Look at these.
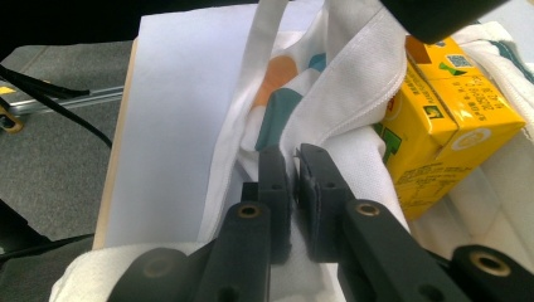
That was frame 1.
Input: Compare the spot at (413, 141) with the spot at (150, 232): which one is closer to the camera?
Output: spot at (413, 141)
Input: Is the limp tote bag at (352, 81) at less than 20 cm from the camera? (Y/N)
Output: Y.
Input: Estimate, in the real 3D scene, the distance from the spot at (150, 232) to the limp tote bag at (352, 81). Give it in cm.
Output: 17.4
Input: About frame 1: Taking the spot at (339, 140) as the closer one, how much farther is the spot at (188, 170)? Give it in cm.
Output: 11.9
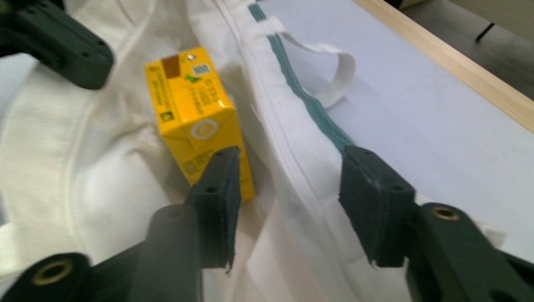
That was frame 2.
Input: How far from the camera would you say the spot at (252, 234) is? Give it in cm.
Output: 20.8
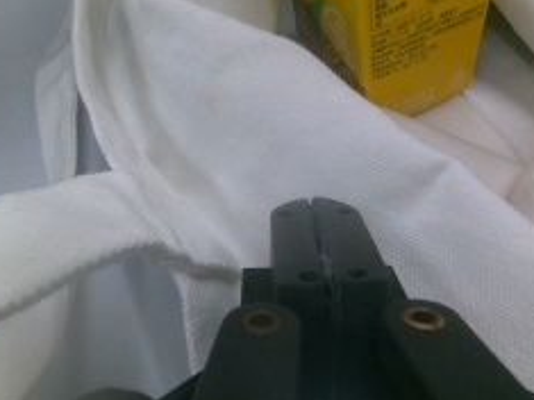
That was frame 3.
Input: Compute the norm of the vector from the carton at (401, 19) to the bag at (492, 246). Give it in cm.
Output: 7.5
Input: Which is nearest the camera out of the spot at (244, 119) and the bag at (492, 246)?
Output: bag at (492, 246)
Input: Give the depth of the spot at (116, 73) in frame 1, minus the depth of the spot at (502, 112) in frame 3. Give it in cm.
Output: 114.3
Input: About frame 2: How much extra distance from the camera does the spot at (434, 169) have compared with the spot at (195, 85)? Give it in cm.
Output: 9.8
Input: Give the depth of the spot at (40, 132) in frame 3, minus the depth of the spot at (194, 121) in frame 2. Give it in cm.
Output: 6.0
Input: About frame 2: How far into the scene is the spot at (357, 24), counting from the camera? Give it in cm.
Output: 39.1
